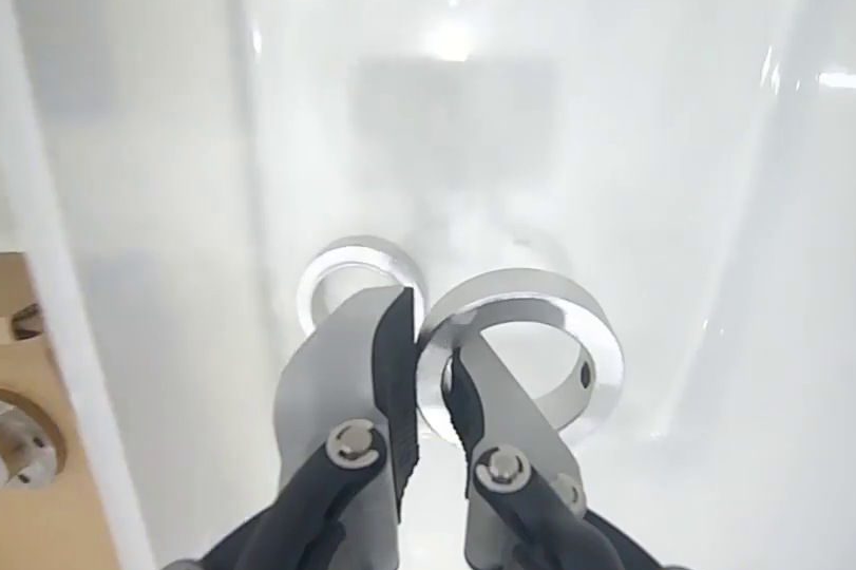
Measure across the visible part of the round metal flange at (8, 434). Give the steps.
Physical size: about 4.5 cm
Opposite edges: (8, 392), (8, 487)
Size in pixels = 487 - 392 = 95 px
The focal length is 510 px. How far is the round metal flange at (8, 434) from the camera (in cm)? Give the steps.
Distance = focal length * physical size / size in pixels = 510 * 4.5 / 95 = 24.2 cm
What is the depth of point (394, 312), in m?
0.121
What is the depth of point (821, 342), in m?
0.197
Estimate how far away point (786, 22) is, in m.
0.150
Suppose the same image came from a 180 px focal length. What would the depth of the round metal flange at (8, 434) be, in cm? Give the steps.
Distance = focal length * physical size / size in pixels = 180 * 4.5 / 95 = 8.5 cm
